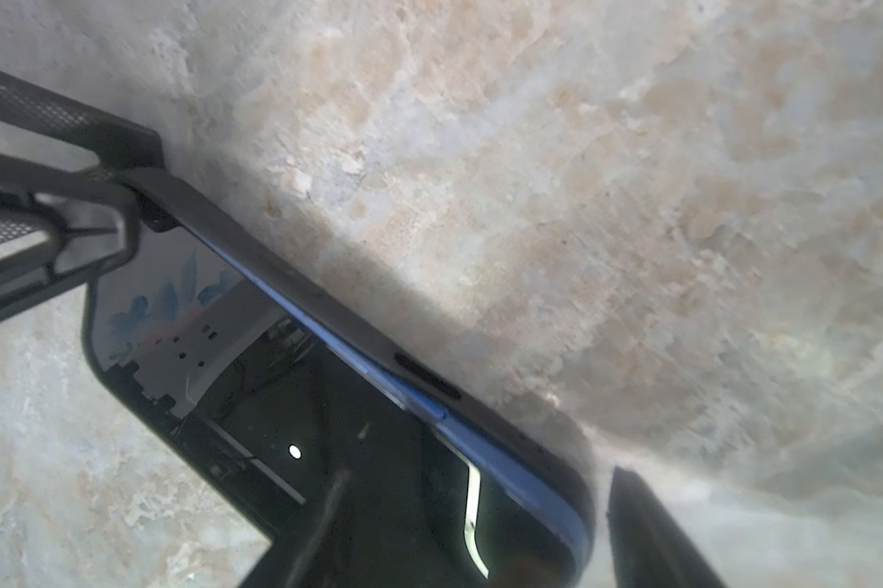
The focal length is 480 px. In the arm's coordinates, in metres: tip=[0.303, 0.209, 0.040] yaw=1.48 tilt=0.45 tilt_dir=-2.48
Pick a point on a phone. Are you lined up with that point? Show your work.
Phone: at (263, 379)
Spot straight below the gripper: (494, 459)
Gap right in the picture ~ -0.067 m
Gap up in the picture ~ 0.006 m
Picture right, in the arm's axes = (cos(yaw), sin(yaw)) = (cos(1.48), sin(1.48)) = (0.091, 0.996)
Picture up, in the arm's axes = (-sin(yaw), cos(yaw)) = (-0.996, 0.091)
Move = gap right * picture right + gap up * picture up = -0.067 * (0.091, 0.996) + 0.006 * (-0.996, 0.091) = (-0.012, -0.066) m
Goal = tip + move = (0.303, 0.209) + (-0.012, -0.066) = (0.291, 0.143) m
Length of the move = sqrt((-0.012)**2 + (-0.066)**2) = 0.067 m
Lined up (within 0.02 m)? 0.067 >= 0.02, so no
